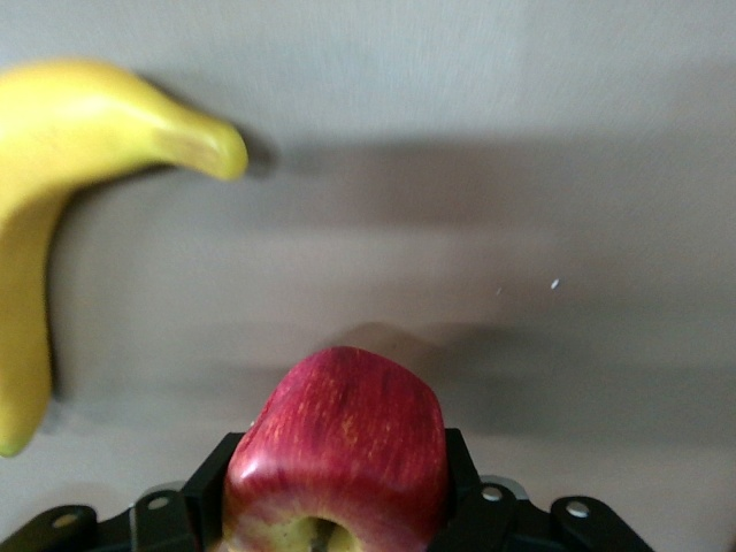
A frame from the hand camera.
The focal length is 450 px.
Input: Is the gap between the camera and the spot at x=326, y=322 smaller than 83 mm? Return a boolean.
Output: false
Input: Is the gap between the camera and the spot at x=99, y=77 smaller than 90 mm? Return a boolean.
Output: false
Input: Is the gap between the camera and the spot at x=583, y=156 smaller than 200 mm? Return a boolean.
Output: true
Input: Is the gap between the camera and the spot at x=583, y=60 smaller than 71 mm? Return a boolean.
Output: false
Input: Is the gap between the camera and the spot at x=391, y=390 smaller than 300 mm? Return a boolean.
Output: true
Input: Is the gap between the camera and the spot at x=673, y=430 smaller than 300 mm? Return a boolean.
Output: true
